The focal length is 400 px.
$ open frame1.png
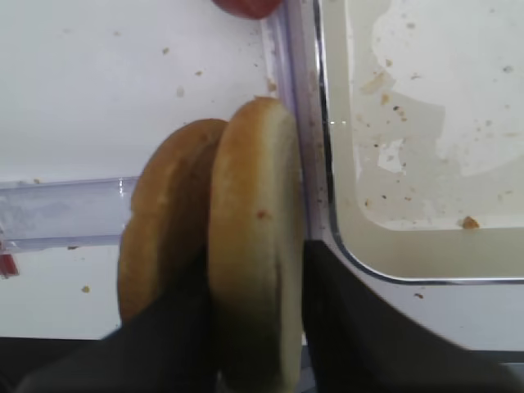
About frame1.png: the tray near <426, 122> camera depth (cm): 16
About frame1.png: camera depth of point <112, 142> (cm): 19
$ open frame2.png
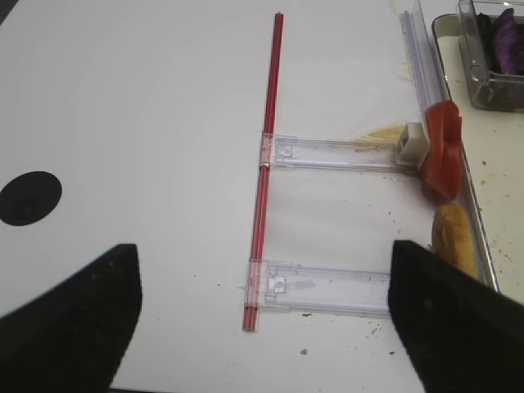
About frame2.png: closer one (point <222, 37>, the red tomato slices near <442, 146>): red tomato slices near <442, 146>
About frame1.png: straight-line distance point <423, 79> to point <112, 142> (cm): 14
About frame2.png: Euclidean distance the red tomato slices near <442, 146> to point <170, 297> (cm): 26
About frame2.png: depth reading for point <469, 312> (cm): 8
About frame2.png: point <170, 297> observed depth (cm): 33
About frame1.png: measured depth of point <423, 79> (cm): 15
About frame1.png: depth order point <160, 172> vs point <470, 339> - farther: point <470, 339>
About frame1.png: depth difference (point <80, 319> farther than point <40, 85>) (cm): 5
